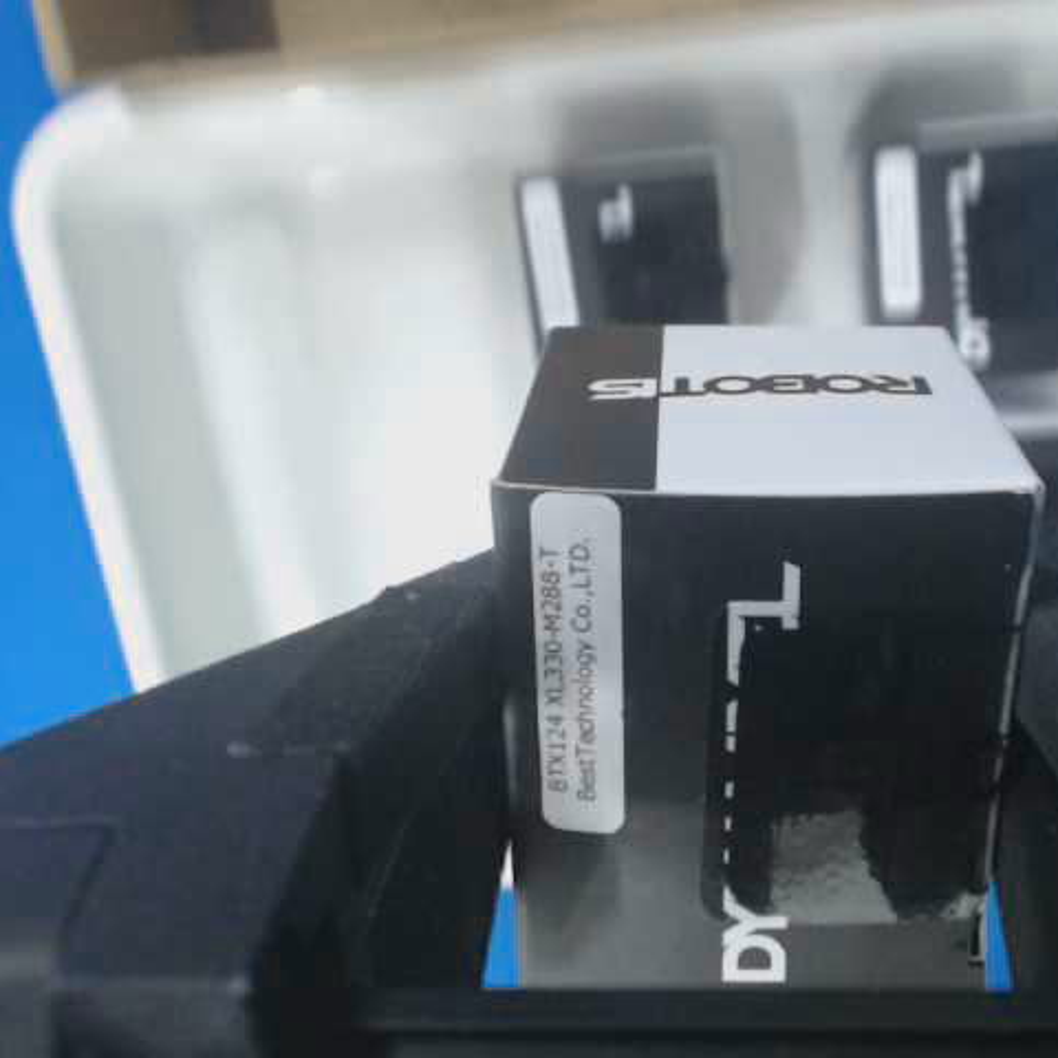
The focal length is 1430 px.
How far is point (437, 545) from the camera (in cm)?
41.1
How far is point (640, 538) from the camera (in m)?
0.124
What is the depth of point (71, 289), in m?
0.363
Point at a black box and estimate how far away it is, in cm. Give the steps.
Location: (770, 527)
Edge pixels: (508, 656), (1015, 656)
Apparent span = 1015 − 508 = 507 px
Real span ≈ 4.4 cm
Distance from the camera = focal length × real span / apparent span = 1430 × 4.4 / 507 = 12.4 cm
